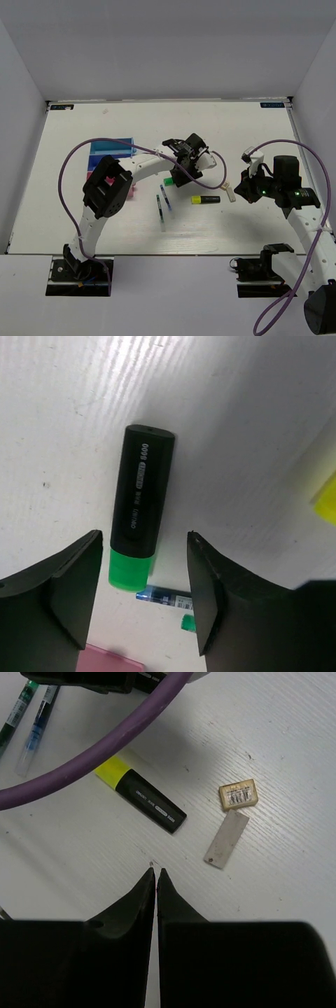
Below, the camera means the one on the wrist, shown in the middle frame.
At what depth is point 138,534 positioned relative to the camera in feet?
0.494

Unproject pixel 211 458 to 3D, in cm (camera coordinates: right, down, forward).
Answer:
(2.2, -2.3, 13.8)

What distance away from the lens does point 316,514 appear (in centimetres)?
14.7

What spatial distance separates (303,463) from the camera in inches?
5.23

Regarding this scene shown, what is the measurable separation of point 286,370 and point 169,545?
4.36 inches

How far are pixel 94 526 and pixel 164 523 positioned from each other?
1.81 inches

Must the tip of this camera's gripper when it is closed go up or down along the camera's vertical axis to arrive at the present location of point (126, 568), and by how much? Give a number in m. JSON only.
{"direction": "down", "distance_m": 0.021}

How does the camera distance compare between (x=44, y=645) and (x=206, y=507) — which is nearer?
(x=44, y=645)

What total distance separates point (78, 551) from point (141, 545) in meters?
0.050

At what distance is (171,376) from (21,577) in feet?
0.323

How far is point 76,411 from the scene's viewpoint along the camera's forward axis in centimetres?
13.3

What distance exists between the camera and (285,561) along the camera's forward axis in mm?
167

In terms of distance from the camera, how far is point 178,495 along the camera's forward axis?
5.98 inches

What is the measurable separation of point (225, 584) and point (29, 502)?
0.141 metres

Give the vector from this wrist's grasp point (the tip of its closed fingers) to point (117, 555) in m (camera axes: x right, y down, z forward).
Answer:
(-0.017, 0.012, 0.012)

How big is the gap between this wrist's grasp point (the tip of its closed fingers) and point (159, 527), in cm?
2.0

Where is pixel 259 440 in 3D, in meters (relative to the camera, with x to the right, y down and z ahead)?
(0.042, -0.029, 0.130)

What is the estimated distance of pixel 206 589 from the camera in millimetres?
94

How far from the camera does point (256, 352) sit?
11.1 centimetres

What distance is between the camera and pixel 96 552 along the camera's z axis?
134mm

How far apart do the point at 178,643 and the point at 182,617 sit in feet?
0.119

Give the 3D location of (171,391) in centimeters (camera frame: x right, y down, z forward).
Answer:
(0.1, -5.0, 12.3)

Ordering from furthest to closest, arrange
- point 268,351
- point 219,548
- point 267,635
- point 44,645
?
point 219,548 > point 268,351 > point 44,645 > point 267,635

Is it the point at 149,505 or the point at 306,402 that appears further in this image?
the point at 149,505

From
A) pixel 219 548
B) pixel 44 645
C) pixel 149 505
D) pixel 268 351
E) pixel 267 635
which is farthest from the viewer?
pixel 219 548

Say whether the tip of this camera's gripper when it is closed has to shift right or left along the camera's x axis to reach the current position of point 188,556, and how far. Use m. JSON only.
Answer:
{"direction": "right", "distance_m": 0.024}
